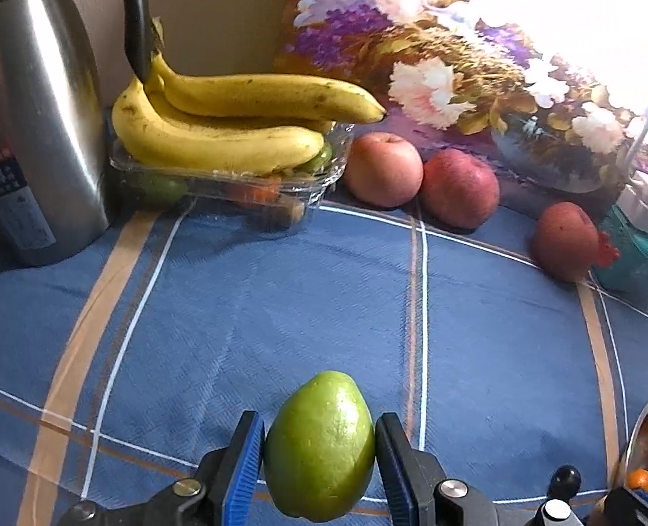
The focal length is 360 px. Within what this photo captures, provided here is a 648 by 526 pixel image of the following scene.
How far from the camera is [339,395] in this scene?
10.8 cm

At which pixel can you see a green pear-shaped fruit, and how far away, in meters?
(319, 446), 0.095 meters

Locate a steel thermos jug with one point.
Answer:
(18,138)

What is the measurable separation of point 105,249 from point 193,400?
0.149 metres

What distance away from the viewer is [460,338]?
0.252 metres

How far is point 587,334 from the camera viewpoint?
0.929ft

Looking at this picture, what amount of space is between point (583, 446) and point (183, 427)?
0.307 metres

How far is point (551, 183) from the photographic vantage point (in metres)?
0.354

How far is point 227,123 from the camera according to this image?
273mm

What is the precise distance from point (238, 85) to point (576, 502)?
0.418 meters

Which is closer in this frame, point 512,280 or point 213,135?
point 213,135

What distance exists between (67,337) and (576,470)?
1.251ft

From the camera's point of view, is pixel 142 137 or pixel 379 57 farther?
pixel 379 57

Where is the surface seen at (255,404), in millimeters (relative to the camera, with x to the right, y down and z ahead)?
(-41, 83, 196)

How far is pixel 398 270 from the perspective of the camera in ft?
0.922

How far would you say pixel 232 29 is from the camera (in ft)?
1.003

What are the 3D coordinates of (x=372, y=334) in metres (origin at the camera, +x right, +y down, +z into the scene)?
(0.034, 0.049, 0.241)

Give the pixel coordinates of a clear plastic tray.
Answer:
(310, 191)

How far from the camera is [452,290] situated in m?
0.279

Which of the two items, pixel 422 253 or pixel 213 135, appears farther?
pixel 422 253
